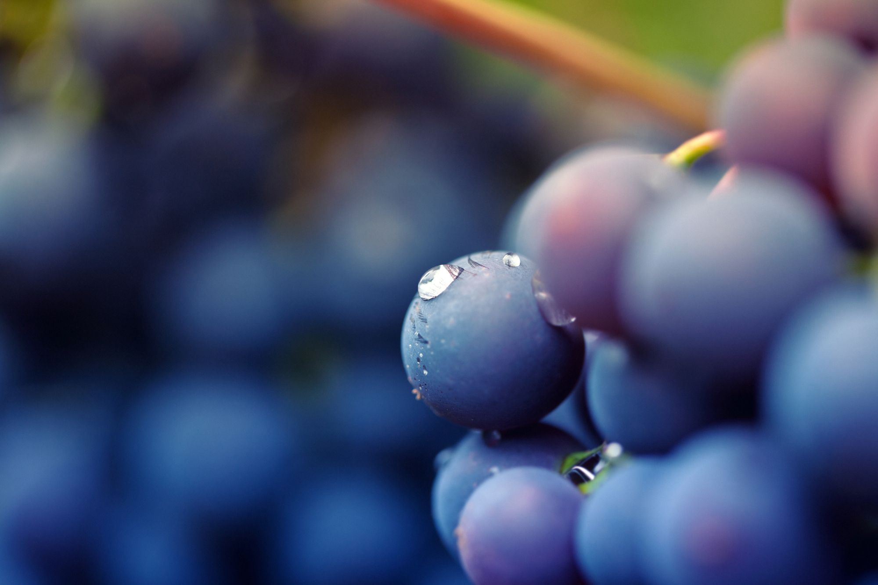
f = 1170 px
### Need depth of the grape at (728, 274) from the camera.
7.6 centimeters

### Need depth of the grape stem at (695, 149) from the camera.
9.4 centimeters

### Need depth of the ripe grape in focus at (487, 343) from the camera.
8.9 centimeters

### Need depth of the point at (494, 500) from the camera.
9.1 centimeters

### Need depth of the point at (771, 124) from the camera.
8.4 centimeters

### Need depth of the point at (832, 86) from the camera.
8.3 centimeters

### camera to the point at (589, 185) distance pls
8.4 centimeters

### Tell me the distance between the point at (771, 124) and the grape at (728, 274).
1.5 centimeters

